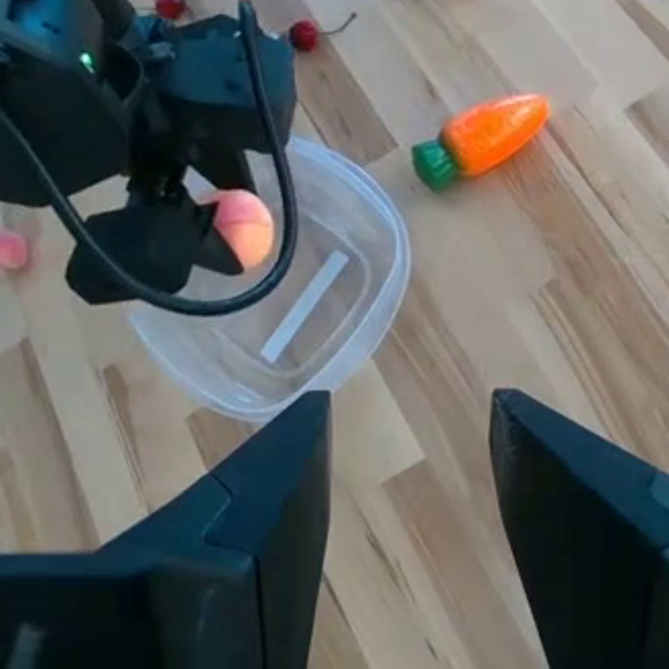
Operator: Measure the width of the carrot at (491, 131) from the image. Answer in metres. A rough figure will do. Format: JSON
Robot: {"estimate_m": 0.04}
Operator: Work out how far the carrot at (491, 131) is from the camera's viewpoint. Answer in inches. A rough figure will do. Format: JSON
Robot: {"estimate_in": 16}
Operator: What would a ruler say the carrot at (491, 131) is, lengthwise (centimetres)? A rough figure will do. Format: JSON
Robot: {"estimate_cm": 9}
